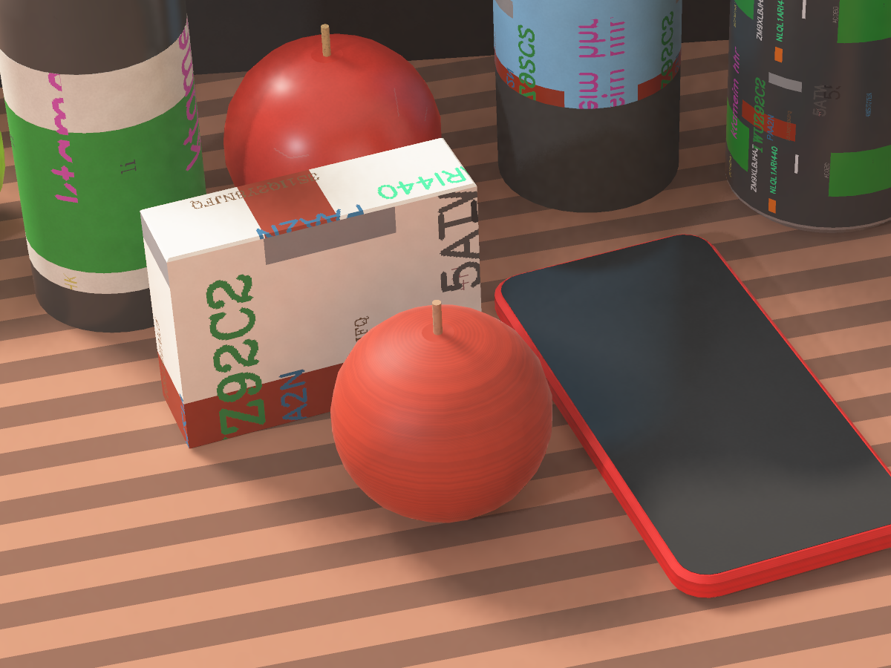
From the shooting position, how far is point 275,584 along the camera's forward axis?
0.764 metres

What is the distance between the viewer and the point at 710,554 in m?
0.755

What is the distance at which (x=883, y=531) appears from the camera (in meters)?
0.761

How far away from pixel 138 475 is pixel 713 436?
0.544 ft

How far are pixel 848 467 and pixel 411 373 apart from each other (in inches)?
5.09

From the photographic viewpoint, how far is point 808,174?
869 millimetres

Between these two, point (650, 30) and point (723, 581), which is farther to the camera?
point (650, 30)

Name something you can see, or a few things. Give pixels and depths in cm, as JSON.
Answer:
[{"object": "box", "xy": [301, 280], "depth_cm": 79.0}]

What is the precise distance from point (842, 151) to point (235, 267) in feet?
0.667

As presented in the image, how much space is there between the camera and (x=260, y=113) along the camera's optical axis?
85.5 centimetres

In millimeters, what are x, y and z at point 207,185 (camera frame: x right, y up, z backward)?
(-79, 49, -920)

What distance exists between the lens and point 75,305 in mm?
854

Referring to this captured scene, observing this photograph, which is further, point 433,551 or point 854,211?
point 854,211

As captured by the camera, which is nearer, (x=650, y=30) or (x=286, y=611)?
(x=286, y=611)

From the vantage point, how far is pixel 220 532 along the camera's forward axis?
0.782 meters

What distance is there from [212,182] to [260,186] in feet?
0.418

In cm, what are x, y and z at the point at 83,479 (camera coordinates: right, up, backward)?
(-10.4, -4.2, -80.2)

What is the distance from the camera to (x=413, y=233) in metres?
0.795
